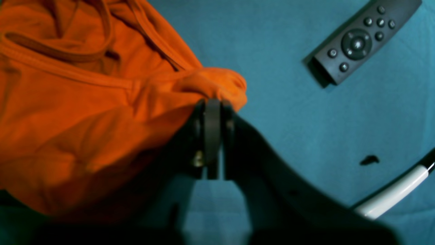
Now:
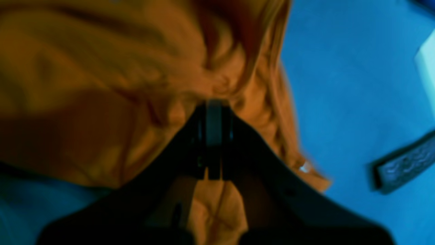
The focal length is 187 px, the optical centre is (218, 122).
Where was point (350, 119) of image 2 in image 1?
[260, 17]
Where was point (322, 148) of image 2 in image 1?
[238, 63]
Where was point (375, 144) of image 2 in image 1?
[306, 32]
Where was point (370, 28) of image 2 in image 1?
out of view
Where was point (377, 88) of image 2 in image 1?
out of view
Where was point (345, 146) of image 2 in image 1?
[267, 50]
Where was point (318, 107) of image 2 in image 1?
[213, 20]
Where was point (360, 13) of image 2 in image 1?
out of view
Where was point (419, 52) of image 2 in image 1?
out of view
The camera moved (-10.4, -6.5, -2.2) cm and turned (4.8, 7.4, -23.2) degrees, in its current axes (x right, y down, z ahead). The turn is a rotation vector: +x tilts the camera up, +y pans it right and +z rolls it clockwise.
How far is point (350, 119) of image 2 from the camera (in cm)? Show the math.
In image 1: (260, 17)
Lens distortion: small
With the camera's turn undone = (260, 17) rotated by (-4.8, -7.4, 23.2) degrees = (267, 58)
Disparity in x = 267 − 350 = -83 px
Pixels from centre = 267 − 218 = 49 px
Depth = (focal length × move right − pixels from centre × move ahead) / disparity = (187 × (-10.4) − 49 × (-2.2)) / (-83) = (-1944.8 − (-107.8)) / (-83) = -1837 / (-83) = 22.1 cm
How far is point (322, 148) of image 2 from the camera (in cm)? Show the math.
In image 1: (238, 63)
Lens distortion: small
With the camera's turn undone = (238, 63) rotated by (-4.8, -7.4, 23.2) degrees = (232, 87)
Disparity in x = 232 − 322 = -90 px
Pixels from centre = 232 − 218 = 14 px
Depth = (focal length × move right − pixels from centre × move ahead) / disparity = (187 × (-10.4) − 14 × (-2.2)) / (-90) = (-1944.8 − (-30.8)) / (-90) = -1914 / (-90) = 21.3 cm
